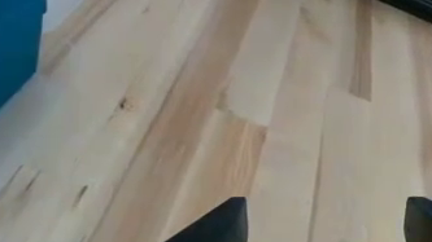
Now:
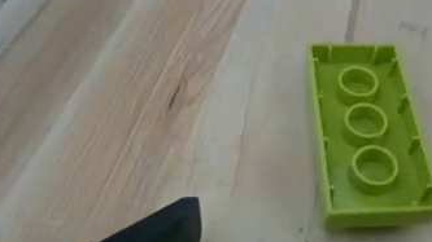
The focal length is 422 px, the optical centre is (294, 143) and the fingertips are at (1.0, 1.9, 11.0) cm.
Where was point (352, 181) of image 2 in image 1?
out of view
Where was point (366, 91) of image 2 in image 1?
out of view
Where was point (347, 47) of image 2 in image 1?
out of view
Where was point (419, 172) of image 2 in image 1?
out of view
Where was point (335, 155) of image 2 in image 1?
out of view
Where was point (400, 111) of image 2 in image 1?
out of view
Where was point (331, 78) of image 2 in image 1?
out of view
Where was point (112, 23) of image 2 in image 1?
[158, 226]
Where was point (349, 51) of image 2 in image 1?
out of view
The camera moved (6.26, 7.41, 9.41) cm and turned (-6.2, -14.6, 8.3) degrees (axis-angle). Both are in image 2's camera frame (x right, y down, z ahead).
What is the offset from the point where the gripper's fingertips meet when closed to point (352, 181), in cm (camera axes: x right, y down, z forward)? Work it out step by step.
Match in image 1: out of view, so can't triangulate
Depth by eye ≈ 11.9 cm
Right of the camera = (x - centre x) * depth / focal length = (352 - 294) * 11.9 / 422 = 1.6 cm
Down from the camera = (y - centre y) * depth / focal length = (181 - 143) * 11.9 / 422 = 1.1 cm
From the fingertips = (right, down, depth) - fingertips = (1.6, 1.1, 11.9) - (1.0, 1.9, 11.0) = (0.6, -0.8, 0.9) cm
Between the fingers? maybe
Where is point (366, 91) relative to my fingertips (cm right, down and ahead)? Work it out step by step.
Match in image 1: out of view, so can't triangulate
Depth by eye ≈ 13.9 cm
Right of the camera = (x - centre x) * depth / focal length = (366 - 294) * 13.9 / 422 = 2.4 cm
Down from the camera = (y - centre y) * depth / focal length = (91 - 143) * 13.9 / 422 = -1.7 cm
From the fingertips = (right, down, depth) - fingertips = (2.4, -1.7, 13.9) - (1.0, 1.9, 11.0) = (1.4, -3.6, 2.9) cm
Between the fingers? no
